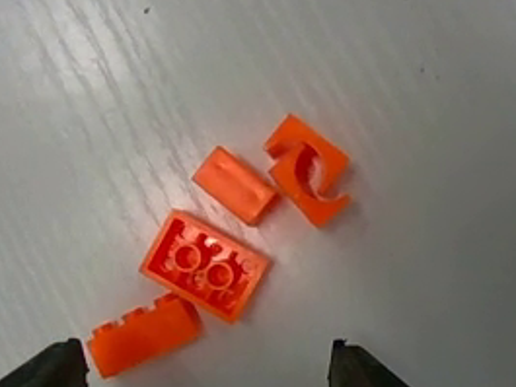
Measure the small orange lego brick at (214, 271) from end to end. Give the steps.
True size ≈ 2.4 cm
Opposite edges: (156, 240), (252, 292)
Size in pixels = √((252 − 156)² + (292 − 240)²) = 109 px
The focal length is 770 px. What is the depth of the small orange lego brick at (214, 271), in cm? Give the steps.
Depth = focal length × true size ÷ size in pixels = 770 × 2.4 ÷ 109 = 17.0 cm
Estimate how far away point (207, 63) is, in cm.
17.3
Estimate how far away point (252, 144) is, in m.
0.172
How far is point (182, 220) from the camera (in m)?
0.167
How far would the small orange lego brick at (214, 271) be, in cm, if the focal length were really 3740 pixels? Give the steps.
Depth = focal length × true size ÷ size in pixels = 3740 × 2.4 ÷ 109 = 82.3 cm
